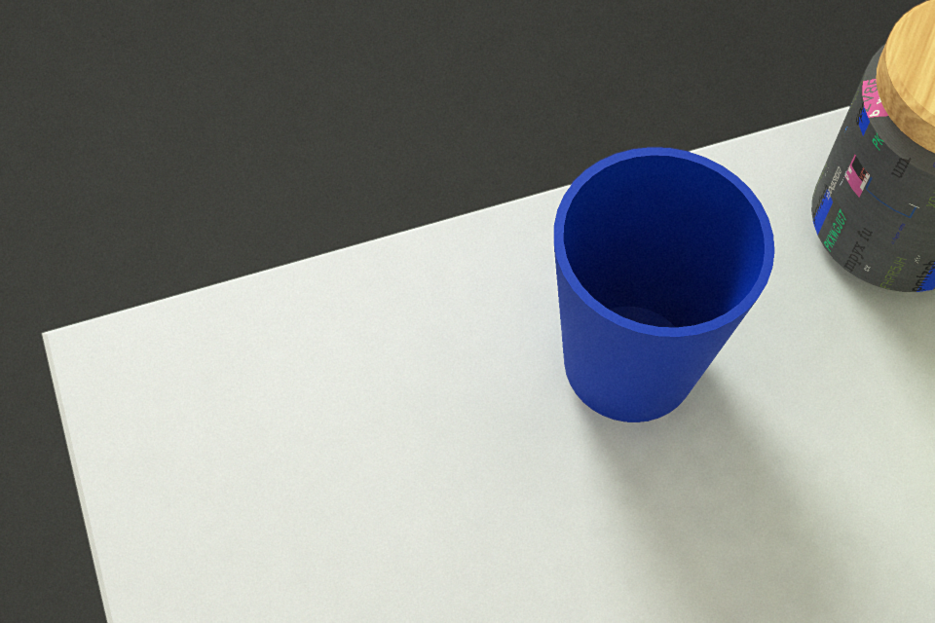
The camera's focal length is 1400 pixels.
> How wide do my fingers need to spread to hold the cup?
2.5 inches
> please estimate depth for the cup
18.8 inches
